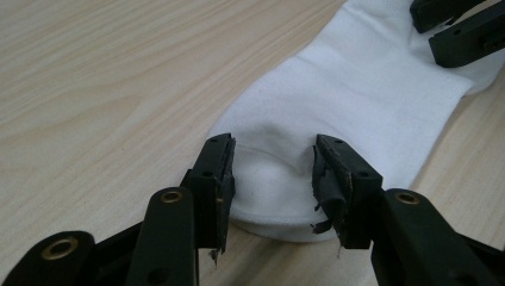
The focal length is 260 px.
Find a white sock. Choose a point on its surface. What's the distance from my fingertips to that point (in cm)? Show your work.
Where the fingertips would meet: at (274, 160), depth: about 11.4 cm
White sock: at (362, 91), depth: about 12.9 cm
Ahead = object depth - fingertip depth = 12.9 - 11.4 = 1.5 cm
Right of the fingertips: about 4.5 cm
Down from the fingertips: about -3.3 cm
Distance = sqrt(ahead^2 + right^2 + down^2) = sqrt(1.5^2 + 4.5^2 + (-3.3)^2) = 5.8 cm
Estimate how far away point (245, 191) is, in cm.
9.4
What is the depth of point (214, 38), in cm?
16.0
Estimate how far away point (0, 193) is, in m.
0.107
